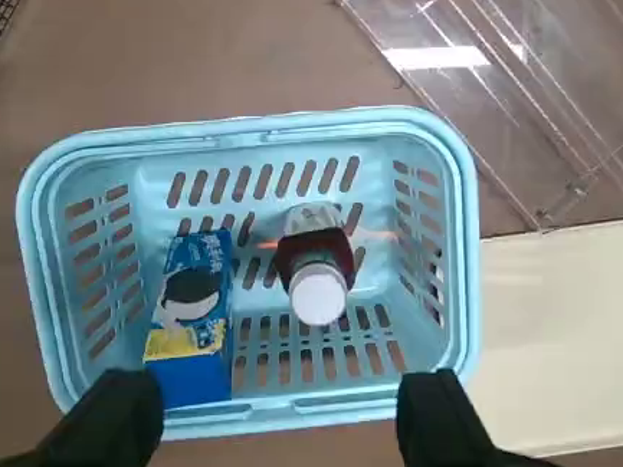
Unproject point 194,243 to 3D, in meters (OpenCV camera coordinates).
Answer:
(-0.112, 0.009, 0.540)

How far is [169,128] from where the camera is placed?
371 millimetres

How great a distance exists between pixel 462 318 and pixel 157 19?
0.389 meters

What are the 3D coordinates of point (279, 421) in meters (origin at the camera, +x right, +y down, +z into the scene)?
(-0.024, 0.141, 0.425)

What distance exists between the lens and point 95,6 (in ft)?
1.703

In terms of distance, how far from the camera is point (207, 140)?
37.8 centimetres

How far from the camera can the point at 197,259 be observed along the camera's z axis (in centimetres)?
51.2

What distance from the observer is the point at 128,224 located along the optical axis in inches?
21.06

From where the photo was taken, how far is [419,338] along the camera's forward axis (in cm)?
48.2

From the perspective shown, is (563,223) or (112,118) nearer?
(112,118)

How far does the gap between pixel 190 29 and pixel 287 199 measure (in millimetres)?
190

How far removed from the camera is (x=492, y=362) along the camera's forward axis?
617mm

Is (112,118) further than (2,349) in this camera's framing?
No

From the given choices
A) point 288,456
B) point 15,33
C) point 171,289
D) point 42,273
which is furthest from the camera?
point 288,456

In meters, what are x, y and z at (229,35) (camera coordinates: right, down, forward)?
(-0.079, -0.192, 0.529)

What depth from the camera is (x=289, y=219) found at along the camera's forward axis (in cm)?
53.5

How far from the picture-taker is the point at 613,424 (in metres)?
0.641

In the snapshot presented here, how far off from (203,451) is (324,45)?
459 millimetres

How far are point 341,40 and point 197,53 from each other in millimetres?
140

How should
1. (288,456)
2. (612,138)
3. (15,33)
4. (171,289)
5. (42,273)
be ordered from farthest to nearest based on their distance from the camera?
1. (288,456)
2. (612,138)
3. (15,33)
4. (171,289)
5. (42,273)

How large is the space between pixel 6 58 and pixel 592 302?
651mm

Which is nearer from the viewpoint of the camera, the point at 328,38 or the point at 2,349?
the point at 328,38

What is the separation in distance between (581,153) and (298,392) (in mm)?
378
